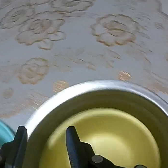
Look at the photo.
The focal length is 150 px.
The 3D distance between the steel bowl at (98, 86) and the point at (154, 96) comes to 6 cm.
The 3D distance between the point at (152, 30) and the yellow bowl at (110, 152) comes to 22 cm.
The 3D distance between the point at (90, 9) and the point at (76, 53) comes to 13 cm.
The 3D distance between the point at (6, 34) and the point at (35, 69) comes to 16 cm.
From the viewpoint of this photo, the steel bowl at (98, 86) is 15 cm away.
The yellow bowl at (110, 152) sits 16 cm from the camera.
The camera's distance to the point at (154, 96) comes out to 14 cm.
